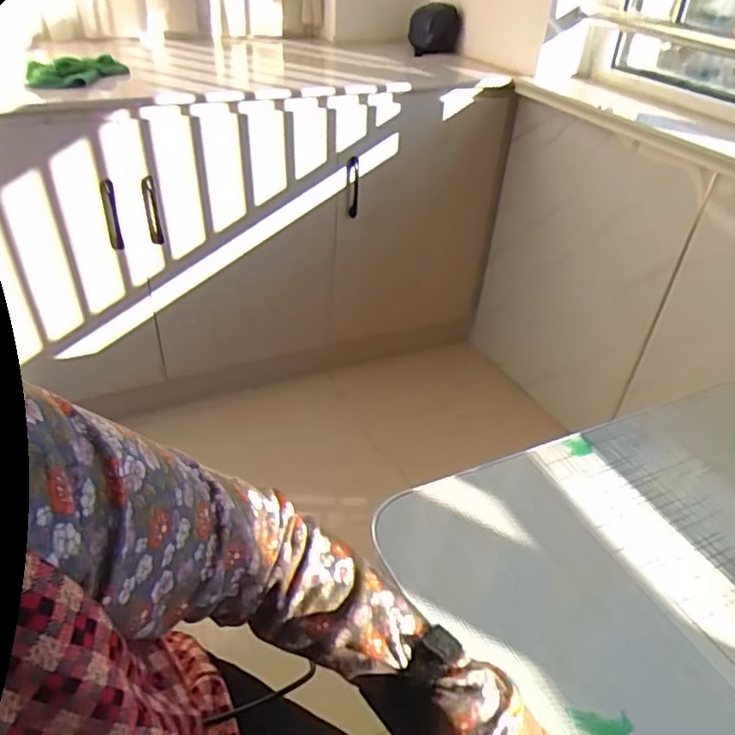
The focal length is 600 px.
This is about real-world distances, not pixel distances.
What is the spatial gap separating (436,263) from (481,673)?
1.261 meters

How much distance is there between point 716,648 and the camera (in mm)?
504

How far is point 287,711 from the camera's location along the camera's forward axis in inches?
20.61

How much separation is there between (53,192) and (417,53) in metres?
0.928

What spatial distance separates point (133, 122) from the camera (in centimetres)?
101.1

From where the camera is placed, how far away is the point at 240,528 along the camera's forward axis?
355mm

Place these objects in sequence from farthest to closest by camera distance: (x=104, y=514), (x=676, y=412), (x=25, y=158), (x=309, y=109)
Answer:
(x=309, y=109), (x=25, y=158), (x=676, y=412), (x=104, y=514)

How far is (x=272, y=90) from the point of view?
3.534 feet

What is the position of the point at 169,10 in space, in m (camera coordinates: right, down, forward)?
(-0.437, -0.786, 1.312)

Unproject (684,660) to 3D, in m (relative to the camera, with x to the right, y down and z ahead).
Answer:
(0.261, 0.242, 0.492)

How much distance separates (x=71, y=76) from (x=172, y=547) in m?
0.984

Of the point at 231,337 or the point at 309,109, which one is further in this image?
the point at 231,337

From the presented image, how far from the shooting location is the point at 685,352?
1113mm

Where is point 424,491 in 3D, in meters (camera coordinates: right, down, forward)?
(0.059, 0.129, 0.622)

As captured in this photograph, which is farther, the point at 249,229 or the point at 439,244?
the point at 439,244

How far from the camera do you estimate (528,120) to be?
1.312 meters

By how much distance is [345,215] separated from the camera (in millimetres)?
1331

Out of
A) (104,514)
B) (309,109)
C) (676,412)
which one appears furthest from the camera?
(309,109)

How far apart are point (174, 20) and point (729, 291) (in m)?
1.276

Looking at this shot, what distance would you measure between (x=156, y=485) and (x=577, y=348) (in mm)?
1155

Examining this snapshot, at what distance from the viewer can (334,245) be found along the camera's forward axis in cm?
137.3

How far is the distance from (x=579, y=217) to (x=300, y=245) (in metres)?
0.621
